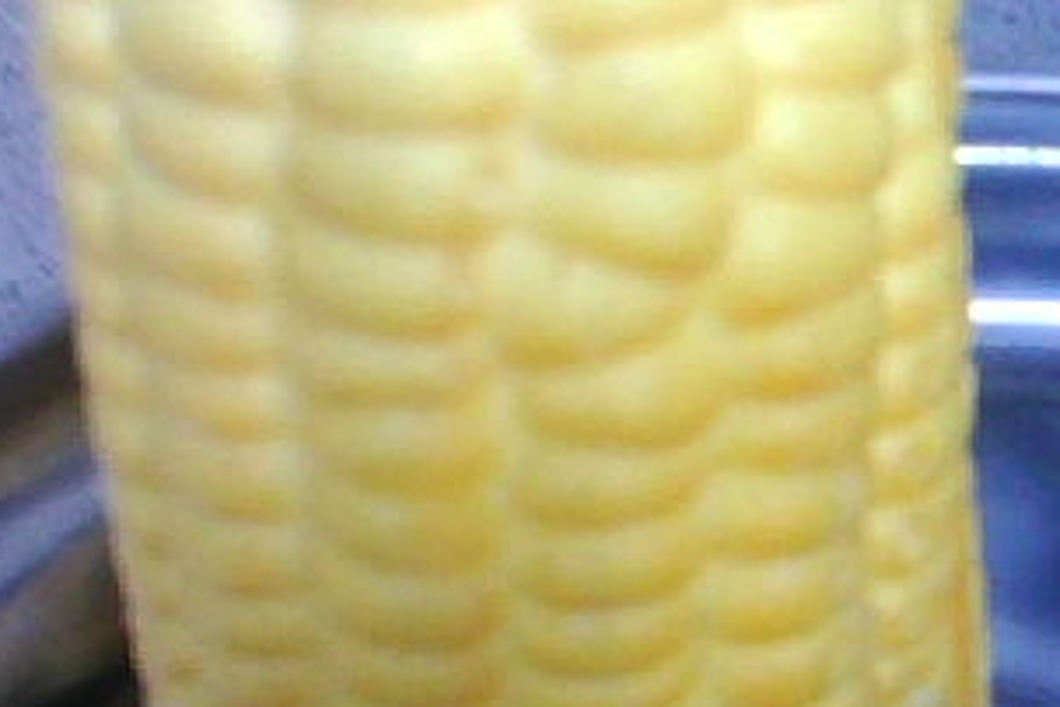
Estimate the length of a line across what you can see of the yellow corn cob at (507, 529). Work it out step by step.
True size ≈ 4.2 cm
Edges: (121, 547), (974, 509)
Apparent size = √((974 − 121)² + (547 − 509)²) = 854 px
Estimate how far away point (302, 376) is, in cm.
7.3
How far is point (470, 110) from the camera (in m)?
0.07
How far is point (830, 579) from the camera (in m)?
0.08
